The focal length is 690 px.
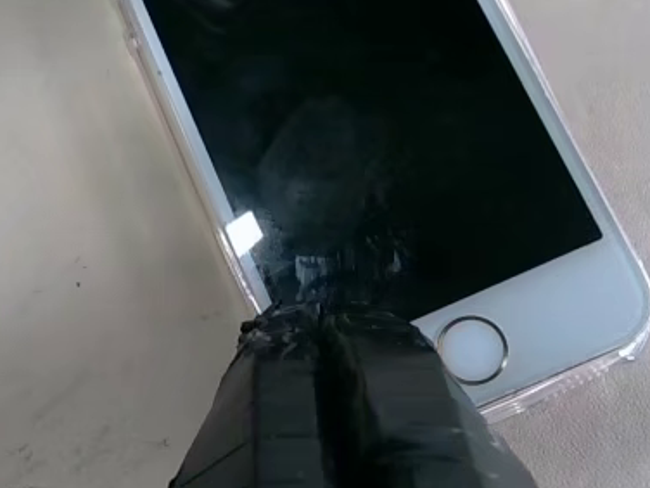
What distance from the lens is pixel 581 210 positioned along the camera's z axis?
10.3 cm

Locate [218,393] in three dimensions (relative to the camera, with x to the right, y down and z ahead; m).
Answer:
(-0.013, 0.018, 0.081)

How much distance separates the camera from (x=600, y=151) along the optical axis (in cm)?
11.0

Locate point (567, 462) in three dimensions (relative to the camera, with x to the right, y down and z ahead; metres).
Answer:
(0.034, 0.031, 0.098)

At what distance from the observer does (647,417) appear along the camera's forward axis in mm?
101

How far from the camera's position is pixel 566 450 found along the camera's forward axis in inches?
3.87

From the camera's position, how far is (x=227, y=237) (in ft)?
0.334

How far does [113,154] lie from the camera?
0.106 meters

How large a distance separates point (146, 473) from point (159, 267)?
3.0cm

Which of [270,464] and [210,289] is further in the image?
[210,289]

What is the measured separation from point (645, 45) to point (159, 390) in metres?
0.092

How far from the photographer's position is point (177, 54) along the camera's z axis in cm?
10.7

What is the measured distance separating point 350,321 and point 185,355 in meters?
0.026

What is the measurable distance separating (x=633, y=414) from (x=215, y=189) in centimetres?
6.9

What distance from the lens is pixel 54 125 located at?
0.106m

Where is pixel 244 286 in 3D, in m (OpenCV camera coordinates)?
(-0.012, 0.006, 0.100)

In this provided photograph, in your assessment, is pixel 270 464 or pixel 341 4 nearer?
pixel 270 464

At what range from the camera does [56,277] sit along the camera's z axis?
0.331 ft

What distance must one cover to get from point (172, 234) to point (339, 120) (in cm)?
3.1

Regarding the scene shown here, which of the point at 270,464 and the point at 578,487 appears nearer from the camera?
the point at 270,464
